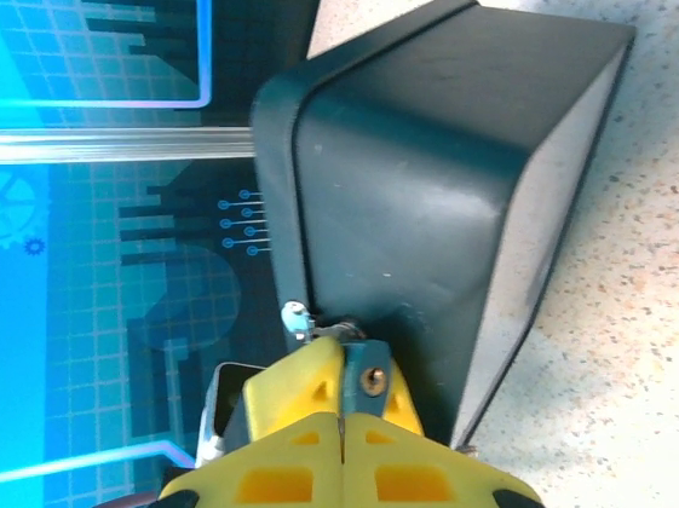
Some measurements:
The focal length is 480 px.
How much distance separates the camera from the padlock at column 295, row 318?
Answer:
175 millimeters
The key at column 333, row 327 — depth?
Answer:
164 millimeters
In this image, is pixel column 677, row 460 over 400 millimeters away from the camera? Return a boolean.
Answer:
False
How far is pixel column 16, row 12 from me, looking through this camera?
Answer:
590 millimeters
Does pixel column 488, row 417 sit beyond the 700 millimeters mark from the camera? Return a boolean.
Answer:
False
